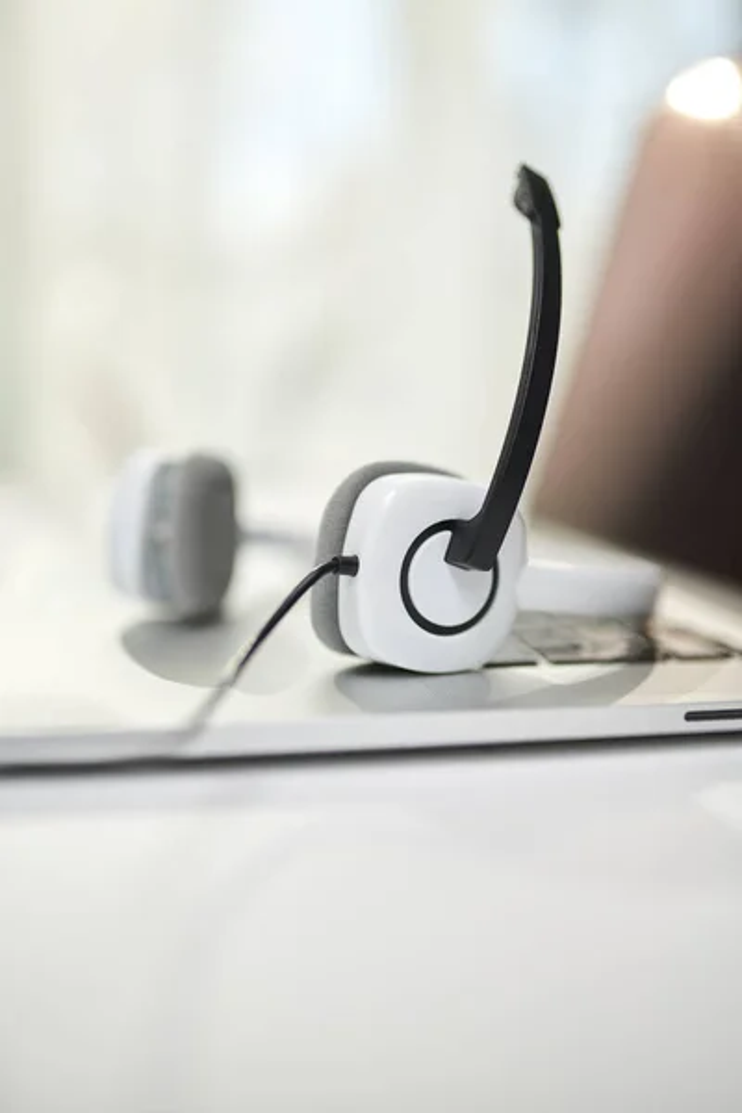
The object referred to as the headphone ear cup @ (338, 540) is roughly 0.056 meters long.
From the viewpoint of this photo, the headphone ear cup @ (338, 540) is 0.497 meters away.
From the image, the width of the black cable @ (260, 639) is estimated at 0.003 meters.
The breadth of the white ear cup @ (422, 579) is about 0.058 meters.
